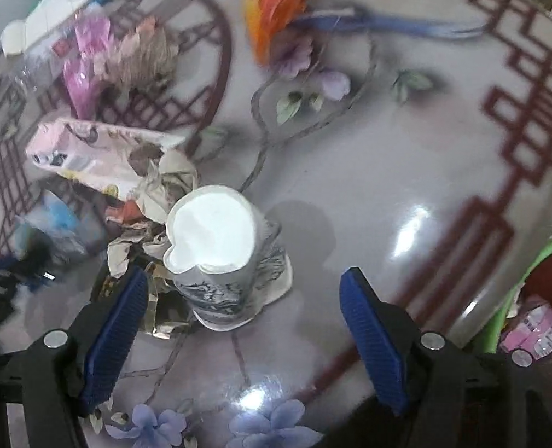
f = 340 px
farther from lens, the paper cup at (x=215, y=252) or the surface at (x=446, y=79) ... The surface at (x=446, y=79).
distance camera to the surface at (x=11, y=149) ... 34.2 cm.
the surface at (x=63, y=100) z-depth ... 34.1 cm.
